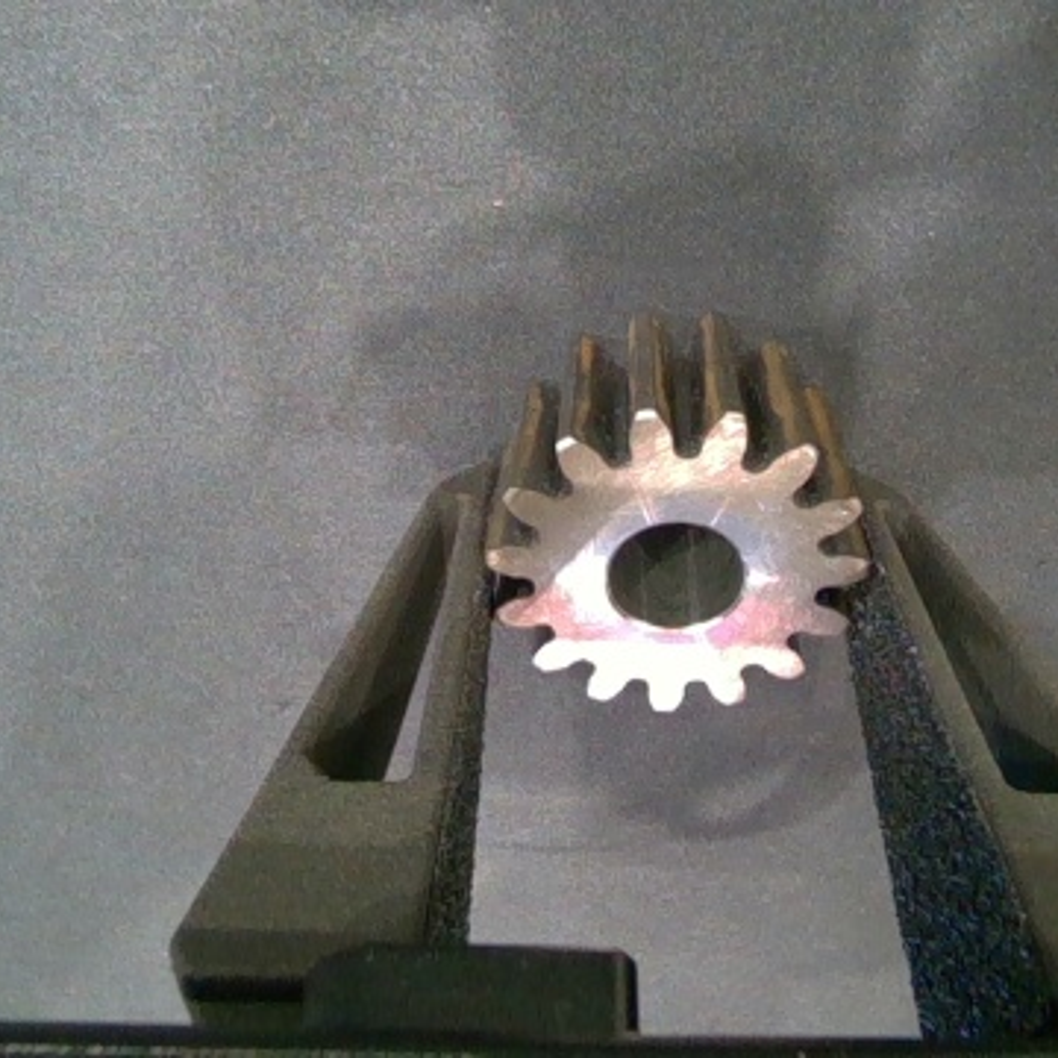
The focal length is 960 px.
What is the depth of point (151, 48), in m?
0.10
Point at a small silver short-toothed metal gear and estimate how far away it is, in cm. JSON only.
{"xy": [683, 495], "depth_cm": 10.0}
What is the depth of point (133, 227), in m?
0.11
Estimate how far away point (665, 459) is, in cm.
9.8
